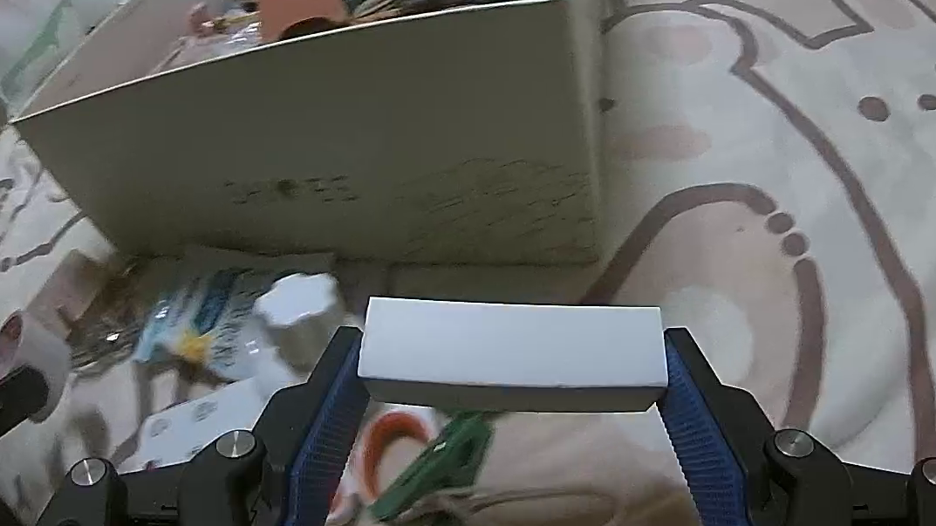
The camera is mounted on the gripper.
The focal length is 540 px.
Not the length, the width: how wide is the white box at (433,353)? I'd put it at 2 centimeters.
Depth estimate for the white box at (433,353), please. Close to 10 centimeters.
